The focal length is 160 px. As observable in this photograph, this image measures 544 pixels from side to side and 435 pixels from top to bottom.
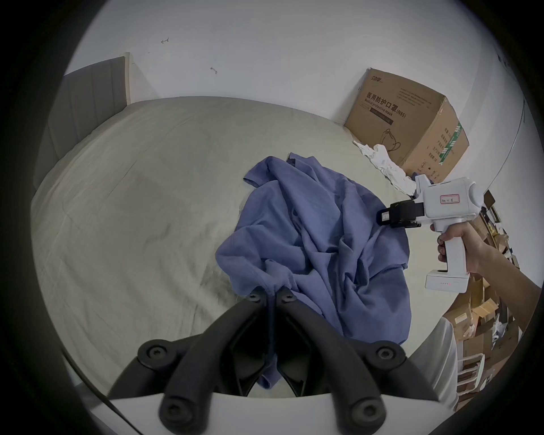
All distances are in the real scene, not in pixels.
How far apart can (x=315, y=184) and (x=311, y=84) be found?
2.971ft

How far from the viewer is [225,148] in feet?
1.205

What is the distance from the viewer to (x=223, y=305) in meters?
0.167

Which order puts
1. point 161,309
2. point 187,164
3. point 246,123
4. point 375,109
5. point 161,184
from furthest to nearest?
point 375,109
point 246,123
point 187,164
point 161,184
point 161,309

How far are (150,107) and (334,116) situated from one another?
113.4 cm

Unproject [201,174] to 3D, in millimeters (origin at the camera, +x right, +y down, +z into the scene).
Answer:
(-141, -87, 292)

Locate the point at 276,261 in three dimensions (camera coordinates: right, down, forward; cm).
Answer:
(0.6, 5.7, 20.5)

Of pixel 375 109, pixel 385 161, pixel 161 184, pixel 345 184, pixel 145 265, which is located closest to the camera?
pixel 145 265

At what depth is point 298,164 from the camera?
343 mm

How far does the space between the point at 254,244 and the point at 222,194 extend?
0.118m

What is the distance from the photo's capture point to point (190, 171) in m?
0.289

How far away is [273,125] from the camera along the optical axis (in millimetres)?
548

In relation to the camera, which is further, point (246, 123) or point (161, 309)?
point (246, 123)

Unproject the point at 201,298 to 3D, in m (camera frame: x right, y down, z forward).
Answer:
(-0.085, 0.096, 0.164)

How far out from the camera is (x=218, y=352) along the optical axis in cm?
4.5

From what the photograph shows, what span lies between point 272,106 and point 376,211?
2.604 ft

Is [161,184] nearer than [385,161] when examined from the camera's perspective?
Yes

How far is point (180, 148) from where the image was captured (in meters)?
0.332

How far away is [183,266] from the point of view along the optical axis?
181 mm

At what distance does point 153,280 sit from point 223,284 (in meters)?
0.094

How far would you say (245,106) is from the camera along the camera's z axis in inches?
25.69

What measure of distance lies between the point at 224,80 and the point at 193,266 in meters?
1.006

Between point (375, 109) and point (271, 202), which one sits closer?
point (271, 202)
